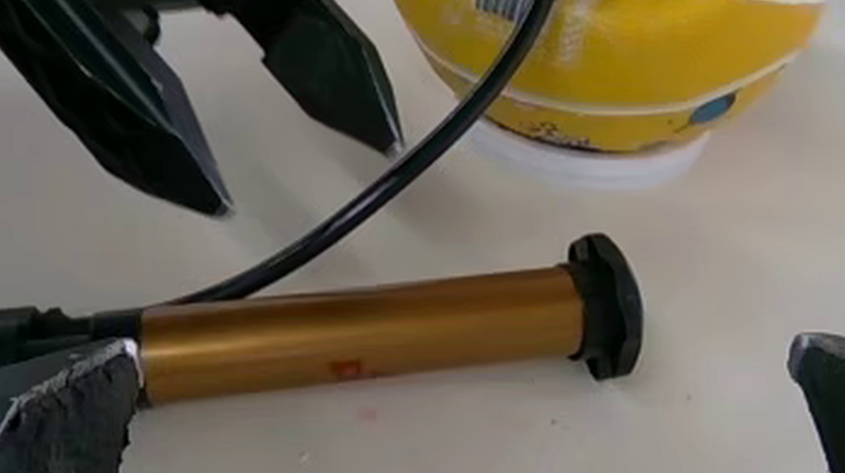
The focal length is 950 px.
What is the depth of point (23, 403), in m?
0.074
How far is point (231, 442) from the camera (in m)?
0.274
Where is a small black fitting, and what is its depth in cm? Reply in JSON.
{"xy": [600, 272], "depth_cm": 29.0}
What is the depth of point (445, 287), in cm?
29.1
